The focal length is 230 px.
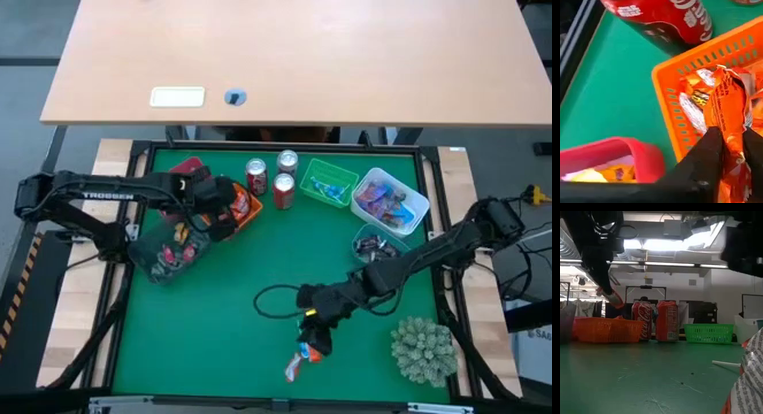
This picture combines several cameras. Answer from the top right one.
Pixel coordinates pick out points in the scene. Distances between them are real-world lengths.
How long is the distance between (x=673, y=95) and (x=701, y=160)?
0.152 meters

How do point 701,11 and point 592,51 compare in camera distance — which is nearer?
point 701,11

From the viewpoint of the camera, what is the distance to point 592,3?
32.2cm

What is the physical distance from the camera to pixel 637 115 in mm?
281

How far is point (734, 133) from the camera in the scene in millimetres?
92

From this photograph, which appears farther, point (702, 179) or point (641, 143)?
point (641, 143)

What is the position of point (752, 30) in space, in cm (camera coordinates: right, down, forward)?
(7.5, -5.9, 18.2)

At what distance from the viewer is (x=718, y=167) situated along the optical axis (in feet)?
0.226

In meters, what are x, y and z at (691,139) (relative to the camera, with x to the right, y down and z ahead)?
(0.028, 0.035, 0.212)

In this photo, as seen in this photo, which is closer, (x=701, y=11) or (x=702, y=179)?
(x=702, y=179)

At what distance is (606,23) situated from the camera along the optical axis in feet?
1.058

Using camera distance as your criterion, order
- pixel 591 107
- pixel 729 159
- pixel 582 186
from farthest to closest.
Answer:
pixel 591 107 → pixel 729 159 → pixel 582 186

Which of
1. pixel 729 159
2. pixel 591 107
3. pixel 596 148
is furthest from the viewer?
pixel 591 107

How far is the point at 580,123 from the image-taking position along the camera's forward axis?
12.49 inches

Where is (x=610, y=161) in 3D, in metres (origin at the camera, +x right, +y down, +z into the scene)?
(-0.053, 0.064, 0.259)

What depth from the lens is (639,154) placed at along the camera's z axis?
20.4 centimetres

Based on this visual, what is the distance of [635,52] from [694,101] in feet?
0.387

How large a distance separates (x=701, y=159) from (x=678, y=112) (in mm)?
143

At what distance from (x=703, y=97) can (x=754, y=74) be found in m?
0.054

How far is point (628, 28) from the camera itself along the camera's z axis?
0.305m

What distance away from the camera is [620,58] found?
30.5 cm

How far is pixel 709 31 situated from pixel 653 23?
0.080 metres

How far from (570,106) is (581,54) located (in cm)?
7.2
